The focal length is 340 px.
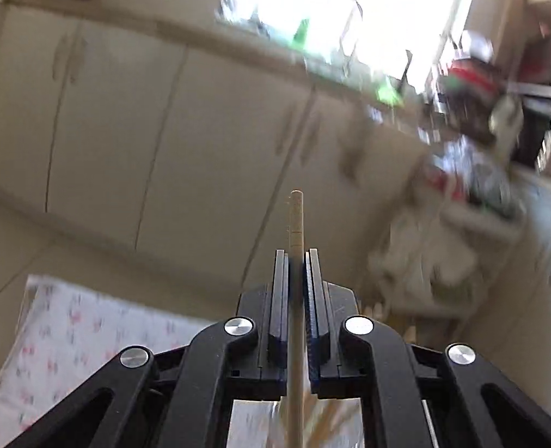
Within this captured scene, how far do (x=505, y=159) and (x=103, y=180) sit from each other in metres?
1.443

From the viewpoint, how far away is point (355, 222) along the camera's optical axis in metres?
1.010

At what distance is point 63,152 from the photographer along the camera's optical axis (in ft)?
2.981

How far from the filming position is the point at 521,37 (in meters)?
1.181

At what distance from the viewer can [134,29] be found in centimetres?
76.6

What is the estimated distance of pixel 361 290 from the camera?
1.041 metres

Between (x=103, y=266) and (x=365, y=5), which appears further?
(x=365, y=5)

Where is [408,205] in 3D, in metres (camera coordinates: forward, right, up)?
(0.899, 0.376, 0.046)

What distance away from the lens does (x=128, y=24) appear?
2.489ft

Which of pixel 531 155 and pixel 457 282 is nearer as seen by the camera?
pixel 457 282

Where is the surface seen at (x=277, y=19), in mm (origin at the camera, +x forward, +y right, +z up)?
(1294, 3, 902)

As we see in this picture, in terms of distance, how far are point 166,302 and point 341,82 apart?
842mm

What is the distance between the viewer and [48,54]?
30.29 inches

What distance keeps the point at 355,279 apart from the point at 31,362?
98.6cm

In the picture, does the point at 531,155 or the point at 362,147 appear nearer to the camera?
the point at 362,147

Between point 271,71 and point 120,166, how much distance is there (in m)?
0.533

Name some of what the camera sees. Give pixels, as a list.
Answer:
- wooden chopstick [294,219]

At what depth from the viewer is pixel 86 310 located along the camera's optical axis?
1.105 feet
